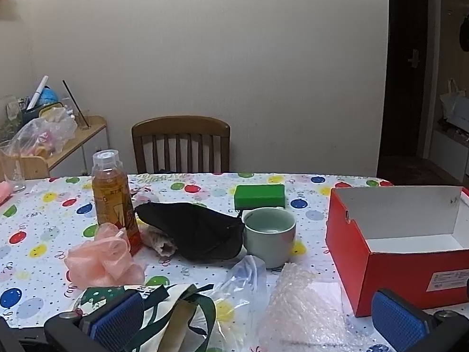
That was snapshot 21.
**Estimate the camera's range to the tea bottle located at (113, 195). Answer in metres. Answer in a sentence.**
The tea bottle located at (113, 195) sits 0.518 meters from the camera.

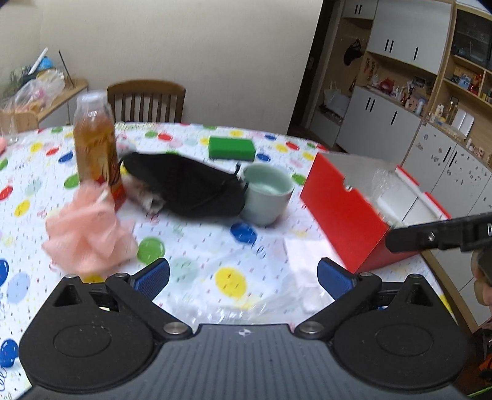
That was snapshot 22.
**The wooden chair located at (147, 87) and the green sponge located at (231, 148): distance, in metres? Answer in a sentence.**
The green sponge located at (231, 148) lies at a distance from the wooden chair located at (147, 87) of about 0.835 meters.

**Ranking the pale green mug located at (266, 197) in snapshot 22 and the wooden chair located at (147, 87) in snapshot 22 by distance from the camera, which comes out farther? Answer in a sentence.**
Of the two, the pale green mug located at (266, 197) in snapshot 22 and the wooden chair located at (147, 87) in snapshot 22, the farther is the wooden chair.

